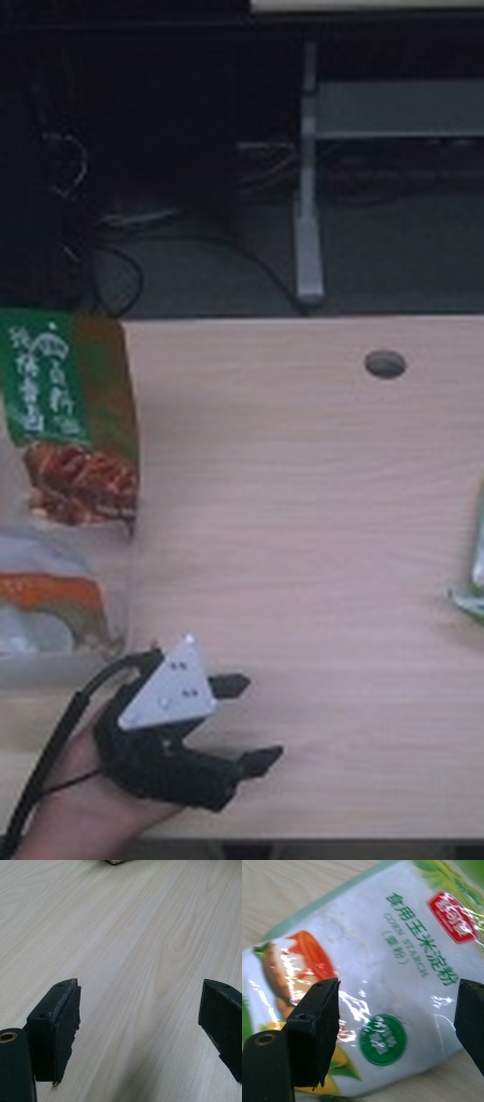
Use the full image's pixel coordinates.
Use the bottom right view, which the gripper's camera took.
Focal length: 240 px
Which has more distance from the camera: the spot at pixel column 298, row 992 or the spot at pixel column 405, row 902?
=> That's the spot at pixel column 405, row 902.
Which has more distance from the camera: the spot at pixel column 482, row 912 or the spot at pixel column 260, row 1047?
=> That's the spot at pixel column 482, row 912.
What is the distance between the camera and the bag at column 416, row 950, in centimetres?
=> It's 13.0 centimetres away.
